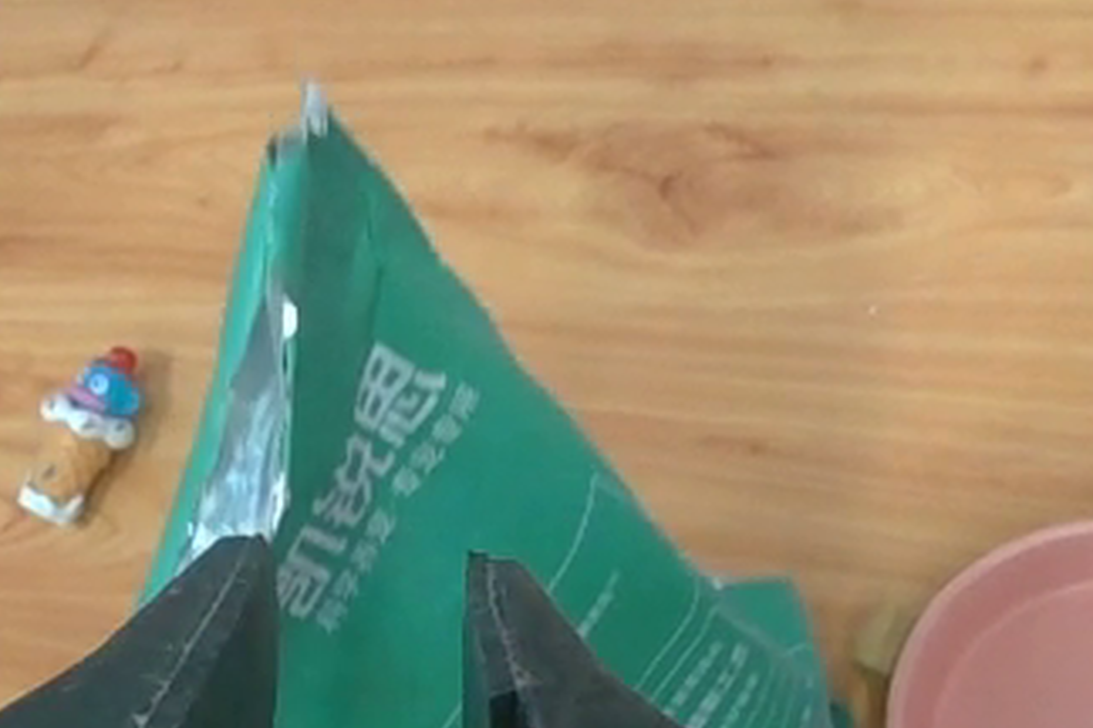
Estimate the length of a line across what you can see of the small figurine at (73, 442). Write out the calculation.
Real size ≈ 7.8 cm
Endpoints: (28, 506), (134, 358)
Size in pixels = √((134 − 28)² + (506 − 358)²) = 182 px
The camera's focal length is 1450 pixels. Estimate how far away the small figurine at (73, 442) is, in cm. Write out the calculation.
Depth = focal length × real size / size in pixels = 1450 × 7.8 / 182 = 62.1 cm
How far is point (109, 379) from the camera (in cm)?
62.0
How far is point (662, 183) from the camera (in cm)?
58.3
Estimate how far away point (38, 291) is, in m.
0.700
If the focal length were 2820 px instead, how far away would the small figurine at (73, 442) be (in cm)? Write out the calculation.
Depth = focal length × real size / size in pixels = 2820 × 7.8 / 182 = 120.9 cm
